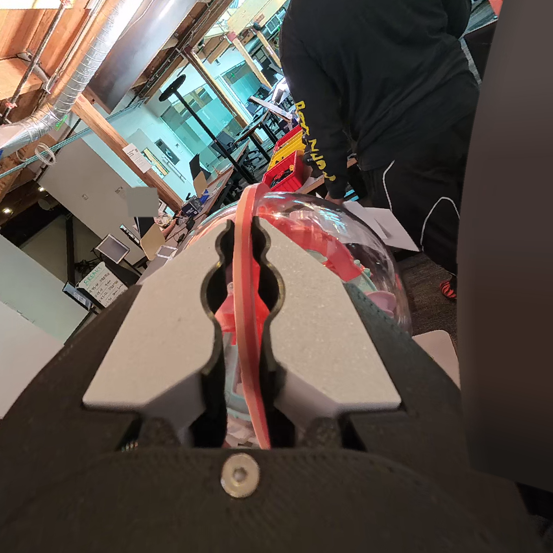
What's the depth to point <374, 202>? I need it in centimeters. 127.8 cm
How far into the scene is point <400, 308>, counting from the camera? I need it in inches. 7.6 in
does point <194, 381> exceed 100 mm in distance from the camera no
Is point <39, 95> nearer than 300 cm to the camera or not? no
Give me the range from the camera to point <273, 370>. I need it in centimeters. 7.2 cm
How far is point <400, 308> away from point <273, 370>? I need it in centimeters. 14.1 cm
